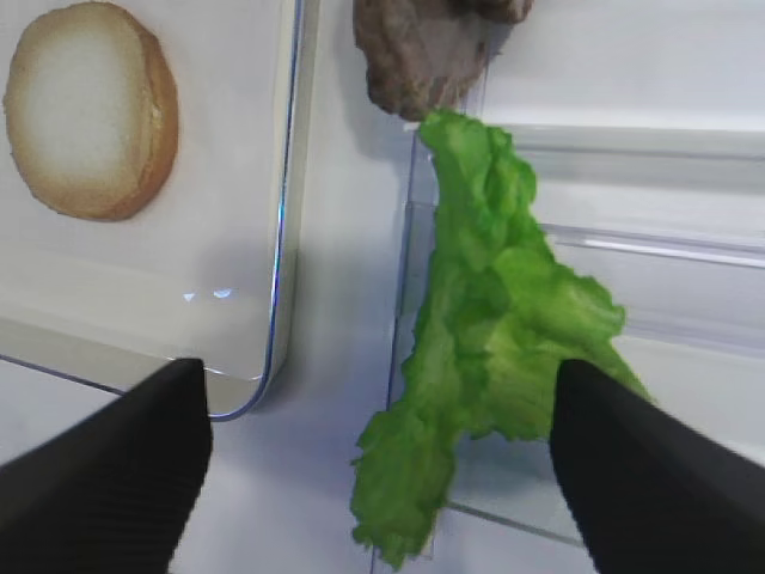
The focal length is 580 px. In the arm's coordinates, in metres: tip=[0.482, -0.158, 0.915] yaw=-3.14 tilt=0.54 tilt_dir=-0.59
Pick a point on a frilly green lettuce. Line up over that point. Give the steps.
Frilly green lettuce: pixel (490, 311)
Where the gripper would land: (430, 361)
Gap right in the image ≈ 0.016 m
Gap up in the image ≈ 0.014 m
Image right, in the arm's axes = (cos(yaw), sin(yaw)) = (cos(-3.14), sin(-3.14)) = (-1.000, -0.002)
Image up, in the arm's axes = (-sin(yaw), cos(yaw)) = (0.002, -1.000)
Move = gap right × image right + gap up × image up = 0.016 × (-1.000, -0.002) + 0.014 × (0.002, -1.000) = (-0.016, -0.014) m
Target = tip + move = (0.482, -0.158) + (-0.016, -0.014) = (0.466, -0.172) m
Distance to move = √((-0.016)² + (-0.014)²) = 0.021 m
Lined up before the move (within 0.02 m)? 0.021 ≥ 0.02, so no
